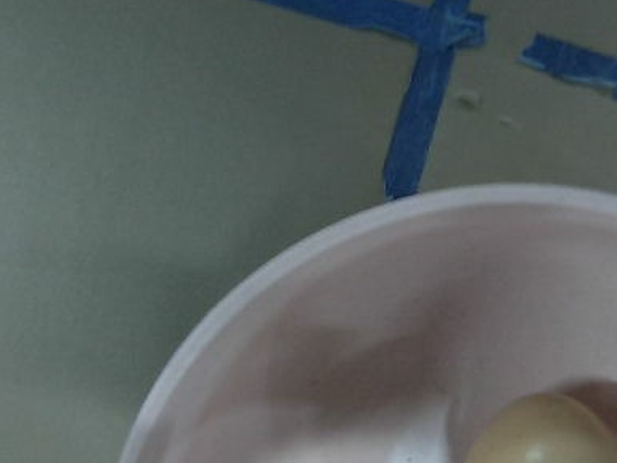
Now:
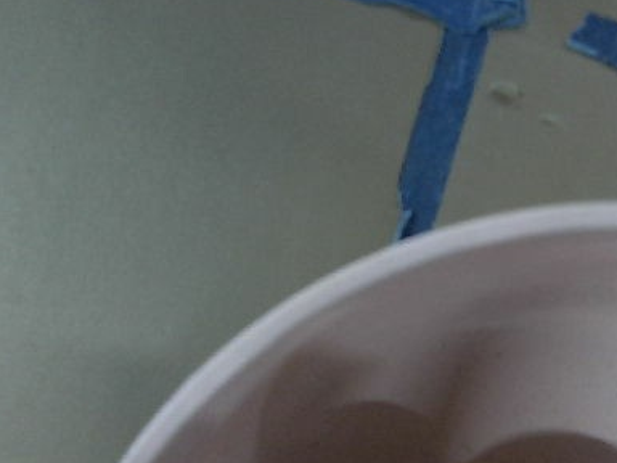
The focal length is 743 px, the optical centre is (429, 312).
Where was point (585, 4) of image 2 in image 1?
[534, 26]
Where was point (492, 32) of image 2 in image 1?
[457, 51]
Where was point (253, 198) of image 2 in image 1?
[265, 187]
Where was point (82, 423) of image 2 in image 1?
[129, 369]
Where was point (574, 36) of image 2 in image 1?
[525, 52]
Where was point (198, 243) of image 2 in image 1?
[221, 223]
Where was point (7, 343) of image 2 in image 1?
[70, 304]
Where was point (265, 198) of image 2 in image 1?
[275, 187]
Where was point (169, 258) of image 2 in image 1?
[198, 235]
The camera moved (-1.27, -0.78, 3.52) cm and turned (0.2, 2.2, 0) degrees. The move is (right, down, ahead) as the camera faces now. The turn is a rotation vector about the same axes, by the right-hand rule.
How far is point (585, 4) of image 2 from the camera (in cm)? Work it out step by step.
Same point in image 1: (534, 26)
Lens distortion: small
With the camera's turn undone = (534, 26) rotated by (-0.2, -2.2, 0) degrees = (505, 30)
Disparity in x = 505 - 585 = -80 px
Pixels from centre = 505 - 429 = 76 px
Depth = (focal length × move right - pixels from centre × move ahead) / disparity = (743 × (-1.27) - 76 × 3.52) / (-80) = (-943.61 - 267.52) / (-80) = -1211.13 / (-80) = 15.1 cm
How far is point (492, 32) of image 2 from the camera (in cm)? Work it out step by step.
Same point in image 1: (457, 51)
Lens distortion: small
With the camera's turn undone = (457, 51) rotated by (-0.2, -2.2, 0) degrees = (428, 54)
Disparity in x = 428 - 492 = -64 px
Pixels from centre = 428 - 429 = -1 px
Depth = (focal length × move right - pixels from centre × move ahead) / disparity = (743 × (-1.27) - (-1) × 3.52) / (-64) = (-943.61 - (-3.52)) / (-64) = -940.09 / (-64) = 14.7 cm
